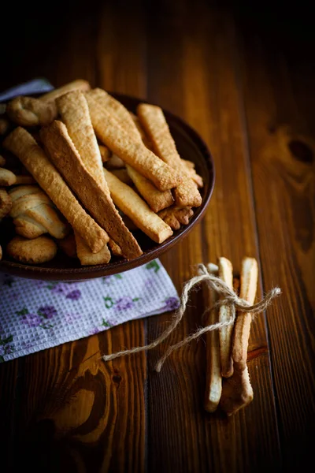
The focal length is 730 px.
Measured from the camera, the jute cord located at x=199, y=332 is 20.5 in away.
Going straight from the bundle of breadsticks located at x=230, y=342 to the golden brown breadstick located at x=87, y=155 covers 6.7 in.
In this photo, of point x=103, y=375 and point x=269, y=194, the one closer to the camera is point x=103, y=375.
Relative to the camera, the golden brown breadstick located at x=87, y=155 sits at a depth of 21.2 in.
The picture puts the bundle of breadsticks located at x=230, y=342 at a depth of 20.7 in.
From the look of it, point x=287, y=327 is 22.6 in from the camera.
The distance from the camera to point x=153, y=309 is 22.3 in.
